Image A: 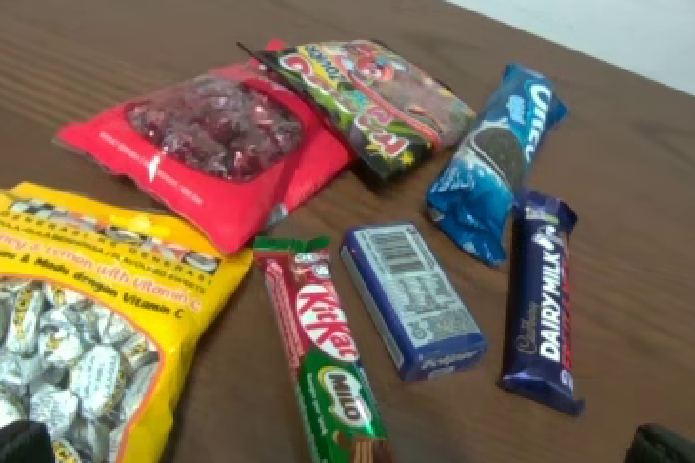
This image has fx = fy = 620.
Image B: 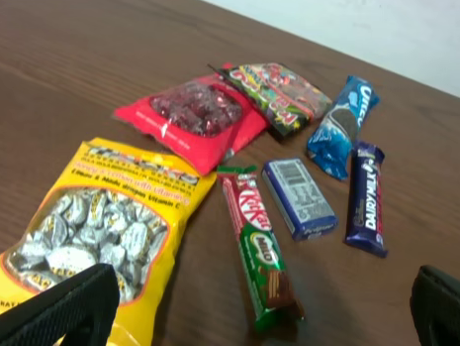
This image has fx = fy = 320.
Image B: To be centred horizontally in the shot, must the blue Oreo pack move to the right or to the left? left
